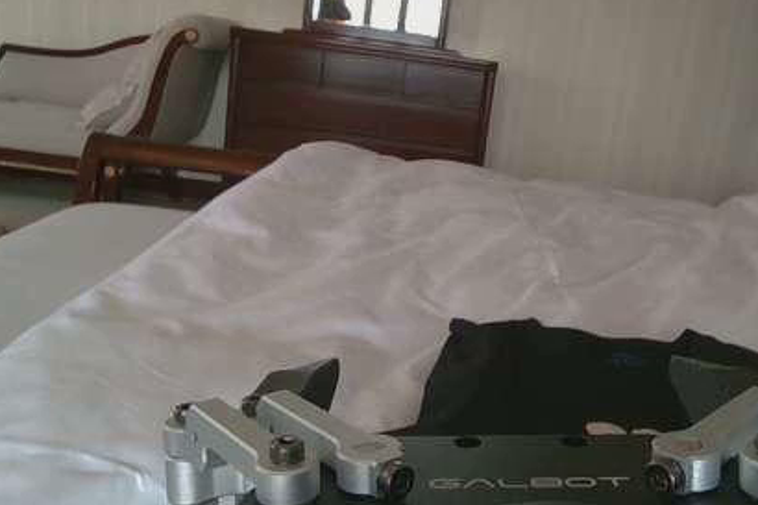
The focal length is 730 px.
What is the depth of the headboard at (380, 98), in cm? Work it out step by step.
Physical span ≈ 112.6 cm
Edge pixels: (230, 90), (490, 105)
Span in pixels = √((490 - 230)² + (105 - 90)²) = 260 px
Depth = focal length × physical span / span in pixels = 730 × 112.6 / 260 = 316.1 cm
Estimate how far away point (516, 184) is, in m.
1.595
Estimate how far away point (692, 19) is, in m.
3.641
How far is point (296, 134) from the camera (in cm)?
319.1
